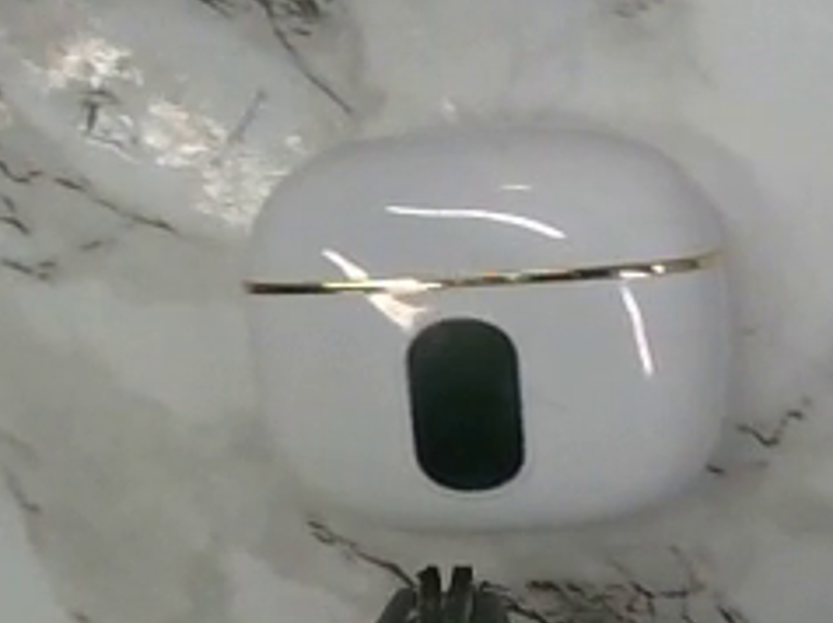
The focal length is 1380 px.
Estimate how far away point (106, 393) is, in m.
0.179
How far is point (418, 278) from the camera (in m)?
0.144
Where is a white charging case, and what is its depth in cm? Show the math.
Position in the image: (484, 306)
Edge pixels: (253, 330), (729, 330)
Apparent span = 729 - 253 = 476 px
Real span ≈ 5.2 cm
Distance from the camera = focal length * real span / apparent span = 1380 * 5.2 / 476 = 15.1 cm
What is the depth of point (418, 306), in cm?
14.4
